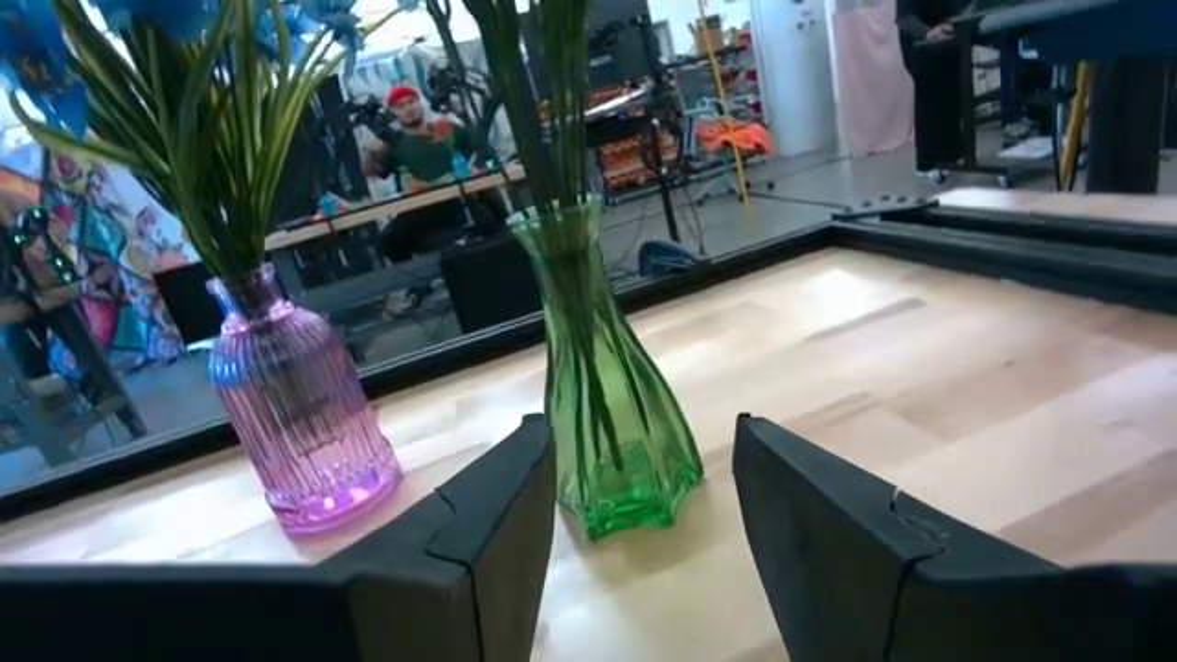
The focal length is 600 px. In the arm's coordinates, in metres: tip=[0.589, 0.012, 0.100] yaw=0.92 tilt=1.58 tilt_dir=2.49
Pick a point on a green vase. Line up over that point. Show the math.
Green vase: at (628, 453)
Where the gripper would land: below the picture
Gap right in the picture ≈ -0.009 m
Gap up in the picture ≈ 0.110 m
Picture right, in the arm's axes = (cos(yaw), sin(yaw)) = (cos(0.92), sin(0.92)) = (0.606, 0.796)
Picture up, in the arm's axes = (-sin(yaw), cos(yaw)) = (-0.796, 0.606)
Move = gap right · picture right + gap up · picture up = -0.009 · (0.606, 0.796) + 0.110 · (-0.796, 0.606) = (-0.093, 0.059) m
New position = tip + move = (0.589, 0.012) + (-0.093, 0.059) = (0.496, 0.071) m
Distance to move = √((-0.093)² + 0.059²) = 0.110 m
Lined up before moving (within 0.02 m)? 0.110 ≥ 0.02, so no
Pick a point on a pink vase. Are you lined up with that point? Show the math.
Pink vase: at (284, 377)
Where the gripper would land: below the picture
Gap right in the picture ≈ -0.160 m
Gap up in the picture ≈ 0.154 m
Picture right, in the arm's axes = (cos(yaw), sin(yaw)) = (cos(0.92), sin(0.92)) = (0.606, 0.796)
Picture up, in the arm's axes = (-sin(yaw), cos(yaw)) = (-0.796, 0.606)
Move = gap right · picture right + gap up · picture up = -0.160 · (0.606, 0.796) + 0.154 · (-0.796, 0.606) = (-0.220, -0.034) m
New position = tip + move = (0.589, 0.012) + (-0.220, -0.034) = (0.369, -0.022) m
Distance to move = √((-0.220)² + (-0.034)²) = 0.223 m
Lined up (within 0.02 m)? 0.223 ≥ 0.02, so no
